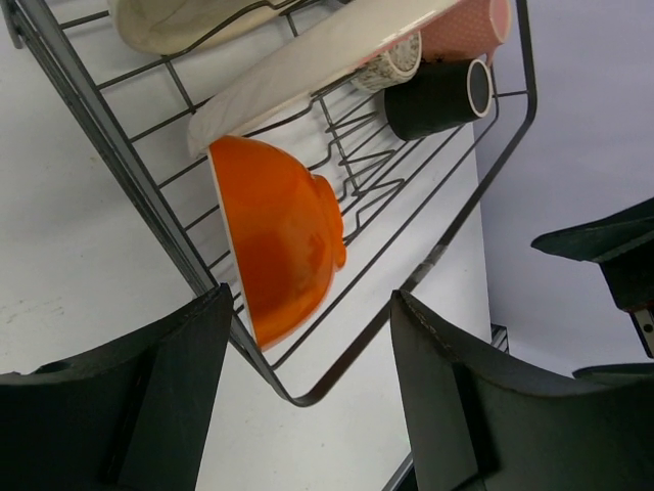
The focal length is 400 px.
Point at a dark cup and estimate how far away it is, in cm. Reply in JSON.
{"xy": [439, 96], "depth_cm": 34.6}
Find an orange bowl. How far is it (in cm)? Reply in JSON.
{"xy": [276, 240], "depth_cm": 17.2}
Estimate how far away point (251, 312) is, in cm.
17.3
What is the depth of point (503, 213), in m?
0.642
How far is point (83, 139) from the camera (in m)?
0.225
